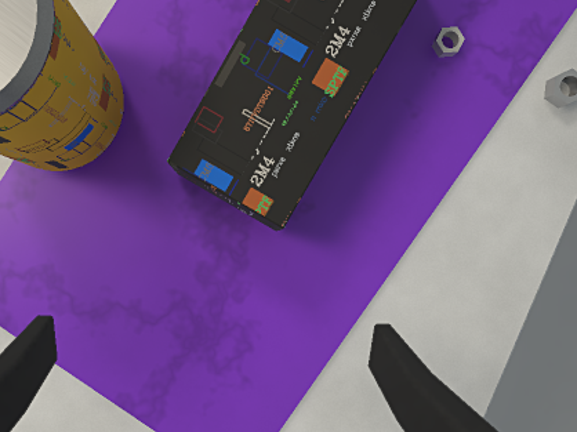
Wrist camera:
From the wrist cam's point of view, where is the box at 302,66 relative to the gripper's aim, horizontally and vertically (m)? right by 0.039, up by 0.063
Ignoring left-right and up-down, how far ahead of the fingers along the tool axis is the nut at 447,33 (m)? 0.184
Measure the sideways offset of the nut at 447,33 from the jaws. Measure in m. right by 0.122
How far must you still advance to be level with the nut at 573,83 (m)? 0.175
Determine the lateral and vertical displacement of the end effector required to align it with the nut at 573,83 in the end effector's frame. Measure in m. right by 0.189, up by 0.055
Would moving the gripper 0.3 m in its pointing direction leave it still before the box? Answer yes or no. No
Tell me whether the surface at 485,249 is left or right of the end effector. right
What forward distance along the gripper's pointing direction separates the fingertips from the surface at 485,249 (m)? 0.153
